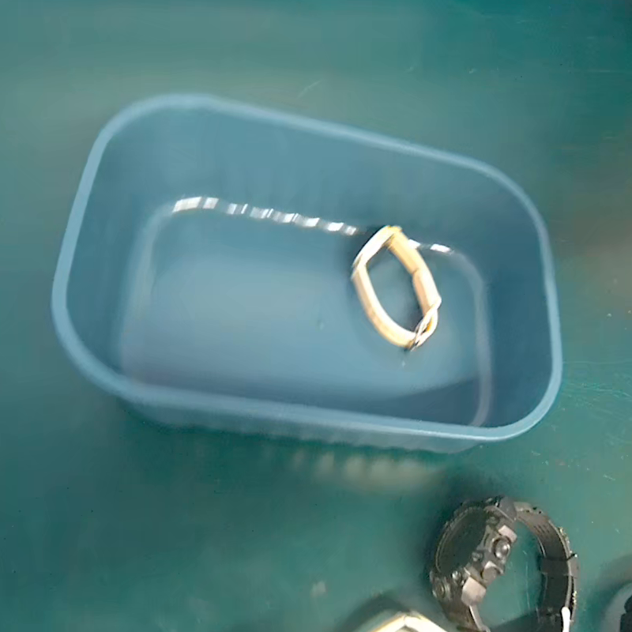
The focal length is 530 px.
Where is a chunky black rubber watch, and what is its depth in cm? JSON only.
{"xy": [479, 538], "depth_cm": 25.7}
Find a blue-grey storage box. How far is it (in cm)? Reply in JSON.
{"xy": [231, 205], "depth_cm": 32.0}
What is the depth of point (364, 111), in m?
0.387
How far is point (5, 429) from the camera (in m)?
0.255
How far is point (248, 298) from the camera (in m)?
0.308
